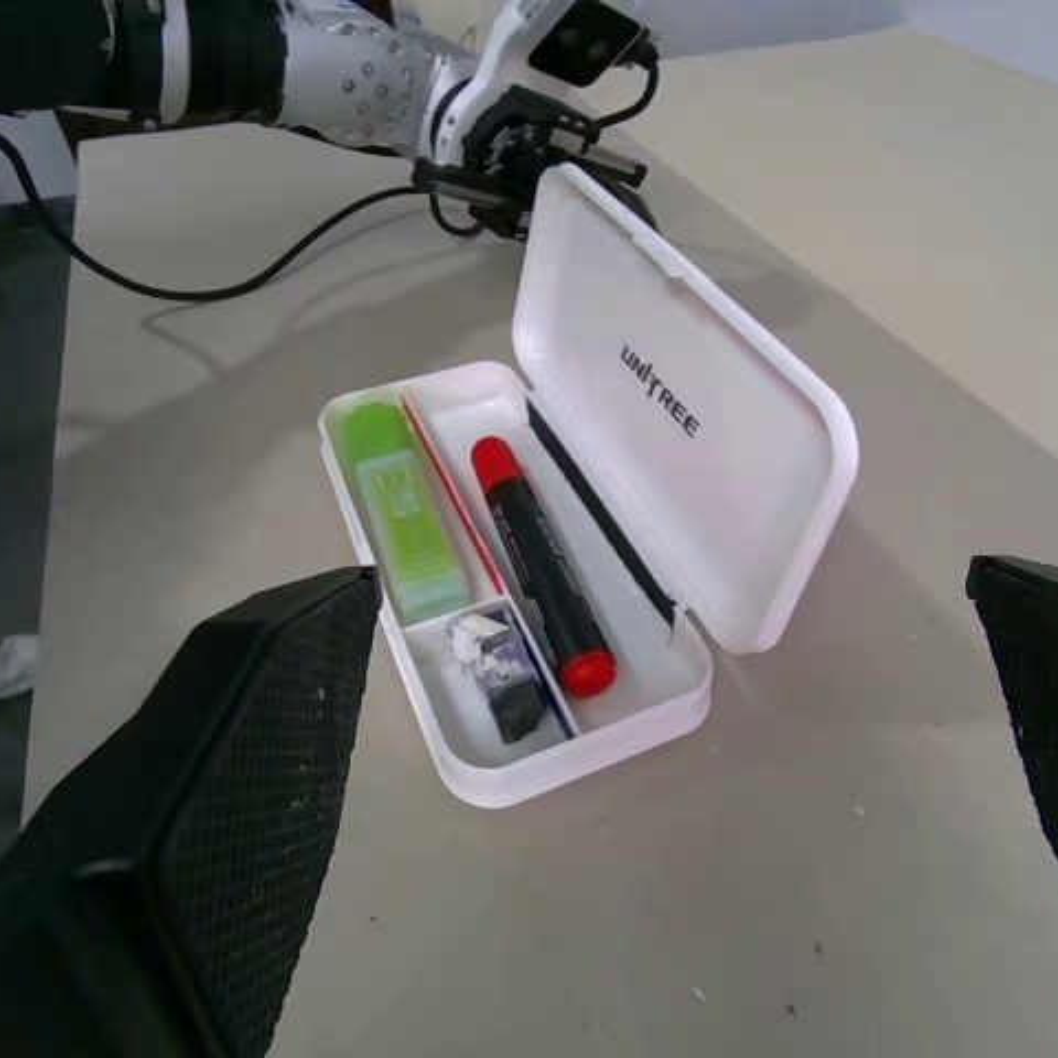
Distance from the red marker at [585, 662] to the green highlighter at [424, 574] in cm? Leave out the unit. 6.6
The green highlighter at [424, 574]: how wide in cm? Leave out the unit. 2.2
